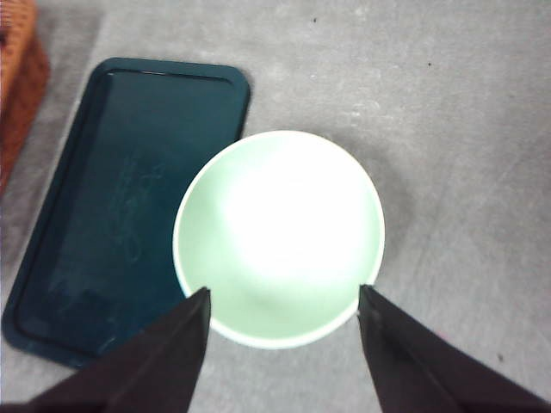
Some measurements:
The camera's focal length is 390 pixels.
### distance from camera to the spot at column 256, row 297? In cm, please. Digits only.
29.2

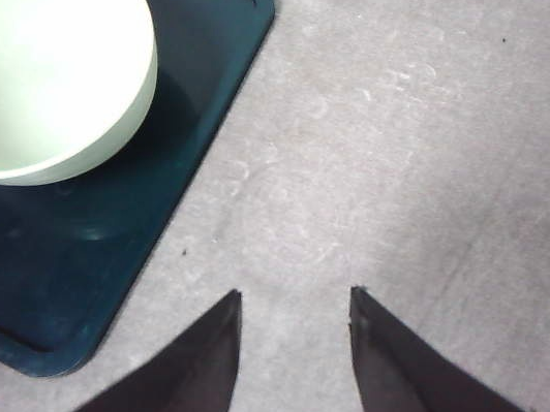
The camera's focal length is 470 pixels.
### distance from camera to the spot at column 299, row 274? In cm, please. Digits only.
25.5

